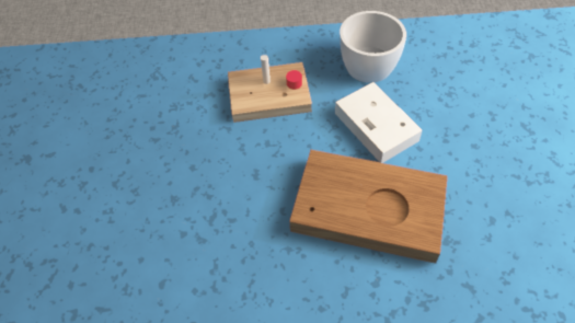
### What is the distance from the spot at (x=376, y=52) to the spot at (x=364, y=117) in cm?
around 12.8 centimeters

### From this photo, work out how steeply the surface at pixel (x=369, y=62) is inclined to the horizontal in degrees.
around 86 deg

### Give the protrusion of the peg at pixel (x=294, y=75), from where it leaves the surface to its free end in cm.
around 1.4 centimeters

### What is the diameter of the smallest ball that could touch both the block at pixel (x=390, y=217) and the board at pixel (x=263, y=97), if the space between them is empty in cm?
around 7.2 centimeters

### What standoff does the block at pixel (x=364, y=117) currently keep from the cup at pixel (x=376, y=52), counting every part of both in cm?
around 1.2 centimeters

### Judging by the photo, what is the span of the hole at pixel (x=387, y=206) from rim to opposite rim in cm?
around 4.5 centimeters

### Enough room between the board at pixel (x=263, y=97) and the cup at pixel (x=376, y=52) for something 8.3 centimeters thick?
no

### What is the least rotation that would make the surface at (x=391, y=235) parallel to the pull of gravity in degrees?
around 90 deg

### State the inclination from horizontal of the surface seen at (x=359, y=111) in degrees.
around 0 deg

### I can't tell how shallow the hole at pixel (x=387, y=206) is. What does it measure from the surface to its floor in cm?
around 0.7 centimeters

